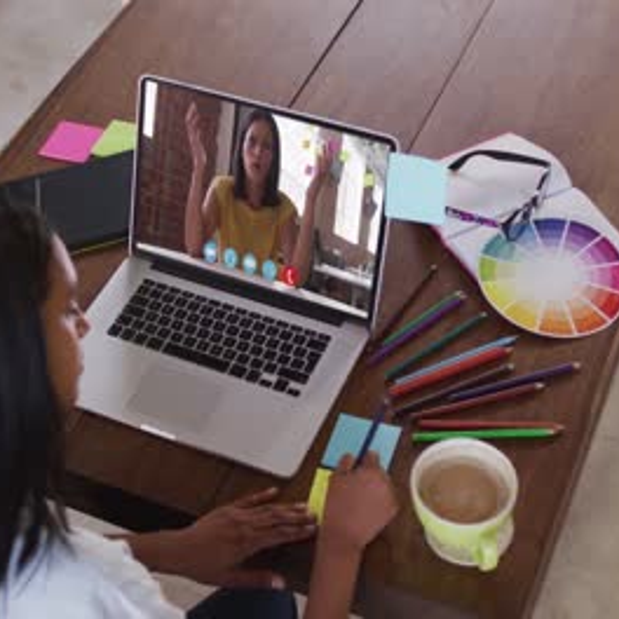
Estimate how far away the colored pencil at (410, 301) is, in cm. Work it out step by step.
Opposite edges: (437, 266), (374, 344)
Real span across the view ≈ 11.9 cm
Span in the image = sqrt((437 - 374)^2 + (344 - 266)^2) = 100 px
Focal length ≈ 1160 px
Depth = focal length * real span / span in the image = 1160 * 11.9 / 100 = 138.0 cm
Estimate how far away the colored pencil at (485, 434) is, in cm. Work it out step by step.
Opposite edges: (411, 437), (559, 432)
Real span across the view ≈ 15.9 cm
Span in the image = sqrt((559 - 411)^2 + (437 - 432)^2) = 148 px
Depth = focal length * real span / span in the image = 1160 * 15.9 / 148 = 124.6 cm
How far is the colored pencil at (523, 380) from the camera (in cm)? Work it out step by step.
Opposite edges: (448, 399), (582, 365)
Real span across the view ≈ 15.3 cm
Span in the image = sqrt((582 - 448)^2 + (399 - 365)^2) = 138 px
Depth = focal length * real span / span in the image = 1160 * 15.3 / 138 = 128.6 cm
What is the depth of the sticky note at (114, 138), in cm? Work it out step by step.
Opposite edges: (92, 146), (135, 146)
Real span across the view ≈ 5.9 cm
Span in the image = 135 - 92 = 43 px
Depth = focal length * real span / span in the image = 1160 * 5.9 / 43 = 159.2 cm
